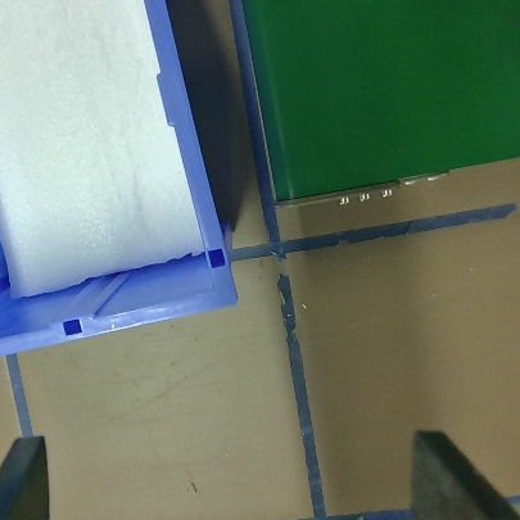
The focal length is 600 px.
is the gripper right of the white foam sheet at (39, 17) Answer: Yep.
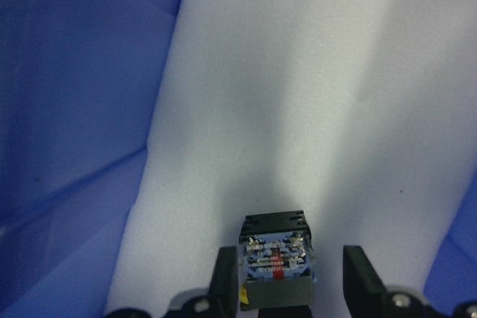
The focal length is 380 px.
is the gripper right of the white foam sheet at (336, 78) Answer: Nope.
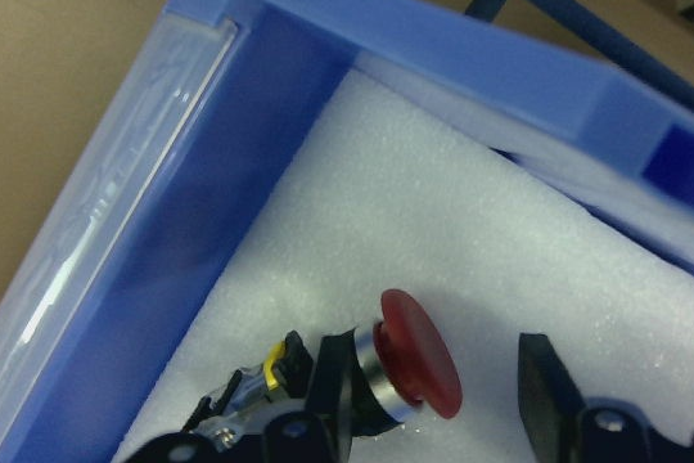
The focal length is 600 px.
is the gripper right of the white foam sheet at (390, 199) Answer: Yep.
